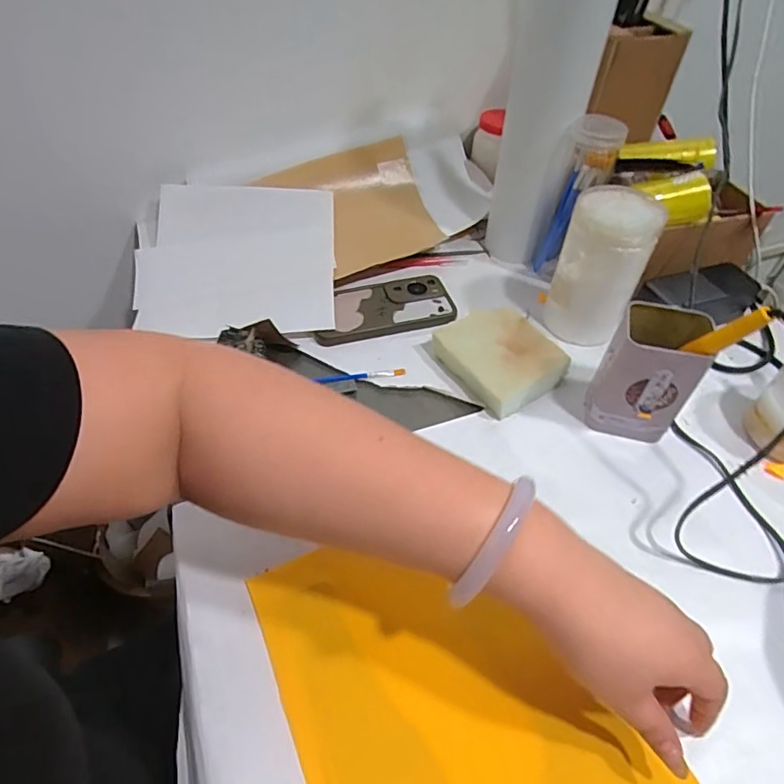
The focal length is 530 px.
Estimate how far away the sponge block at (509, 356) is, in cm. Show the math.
Edge pixels: (463, 317), (541, 396)
Real span across the view ≈ 11.6 cm
Span in the image = sqrt((541 - 463)^2 + (396 - 317)^2) = 111 px
Depth = focal length * real span / span in the image = 530 * 11.6 / 111 = 55.4 cm
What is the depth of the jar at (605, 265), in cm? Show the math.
Edge pixels: (633, 189), (562, 341)
Real span across the view ≈ 17.6 cm
Span in the image = sqrt((633 - 562)^2 + (341 - 189)^2) = 168 px
Depth = focal length * real span / span in the image = 530 * 17.6 / 168 = 55.5 cm
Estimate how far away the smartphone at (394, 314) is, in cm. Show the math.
Edge pixels: (314, 334), (456, 307)
Real span across the view ≈ 16.6 cm
Span in the image = sqrt((456 - 314)^2 + (334 - 307)^2) = 145 px
Depth = focal length * real span / span in the image = 530 * 16.6 / 145 = 60.7 cm
